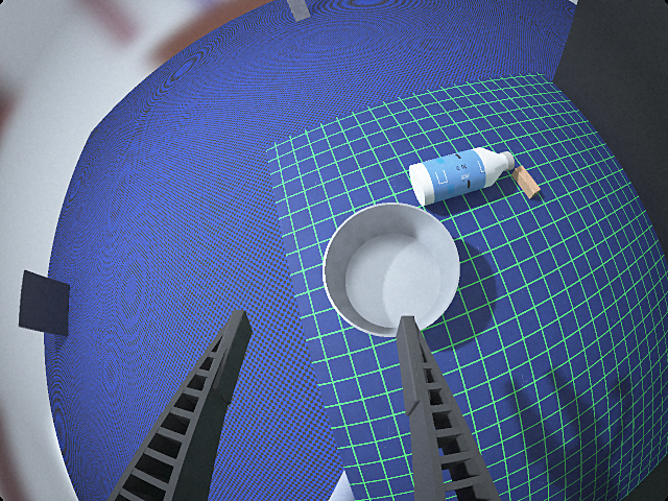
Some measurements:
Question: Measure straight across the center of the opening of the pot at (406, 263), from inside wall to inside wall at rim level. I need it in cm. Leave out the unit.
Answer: 15.3

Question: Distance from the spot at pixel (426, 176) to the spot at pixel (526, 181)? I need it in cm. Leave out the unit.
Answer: 18.2

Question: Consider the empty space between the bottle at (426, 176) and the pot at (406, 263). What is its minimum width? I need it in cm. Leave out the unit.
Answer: 3.5

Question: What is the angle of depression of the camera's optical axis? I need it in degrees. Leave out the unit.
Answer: 67

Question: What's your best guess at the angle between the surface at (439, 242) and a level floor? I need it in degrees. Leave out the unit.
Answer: 84

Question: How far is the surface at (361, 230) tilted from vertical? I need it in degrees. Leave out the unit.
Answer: 7

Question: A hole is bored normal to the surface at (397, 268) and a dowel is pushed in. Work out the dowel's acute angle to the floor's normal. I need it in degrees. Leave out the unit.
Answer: 0

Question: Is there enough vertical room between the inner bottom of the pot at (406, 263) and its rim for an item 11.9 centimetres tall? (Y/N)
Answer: N

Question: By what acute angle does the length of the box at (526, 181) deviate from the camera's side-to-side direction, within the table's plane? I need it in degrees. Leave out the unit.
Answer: 66

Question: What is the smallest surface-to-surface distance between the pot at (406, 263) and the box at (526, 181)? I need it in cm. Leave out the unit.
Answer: 19.1

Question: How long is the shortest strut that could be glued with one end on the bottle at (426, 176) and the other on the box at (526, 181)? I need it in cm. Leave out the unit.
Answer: 1.0

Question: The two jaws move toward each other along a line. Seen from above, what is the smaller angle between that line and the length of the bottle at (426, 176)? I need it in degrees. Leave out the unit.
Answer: 15

